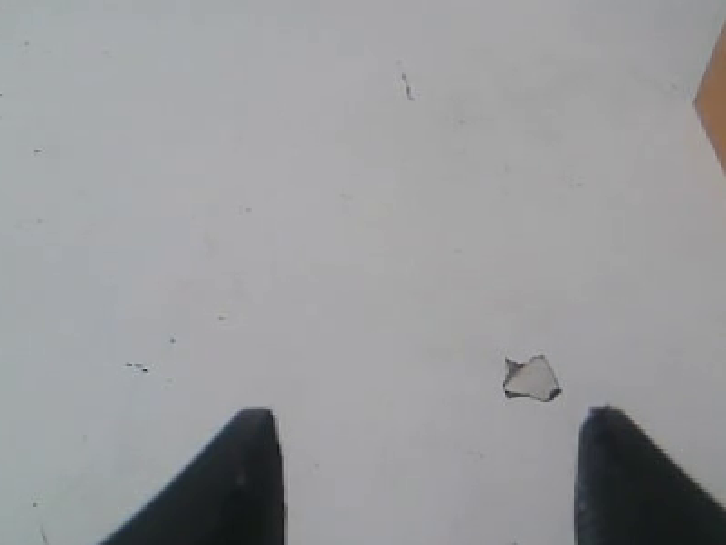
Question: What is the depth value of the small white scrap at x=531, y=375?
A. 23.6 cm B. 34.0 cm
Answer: B

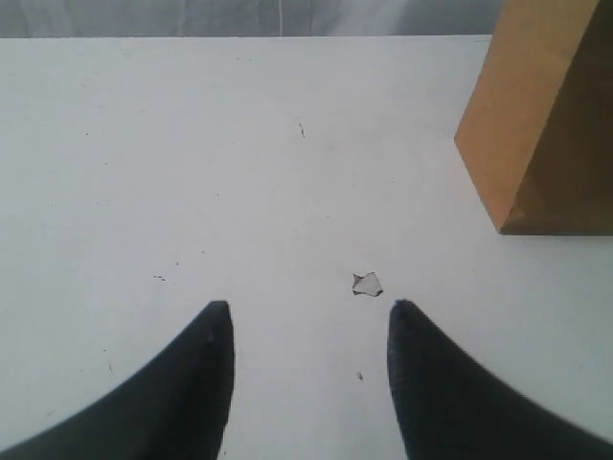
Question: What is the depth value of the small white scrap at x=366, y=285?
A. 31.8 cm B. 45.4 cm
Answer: A

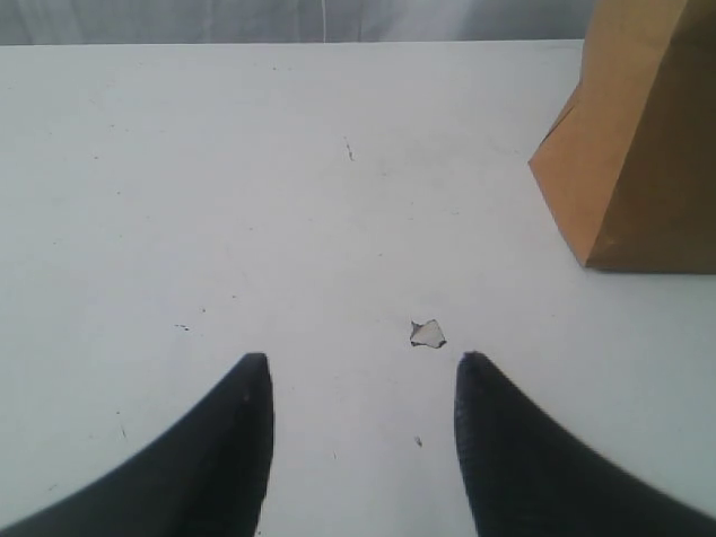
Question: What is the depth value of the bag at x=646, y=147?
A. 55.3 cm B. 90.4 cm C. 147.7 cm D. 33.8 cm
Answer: D

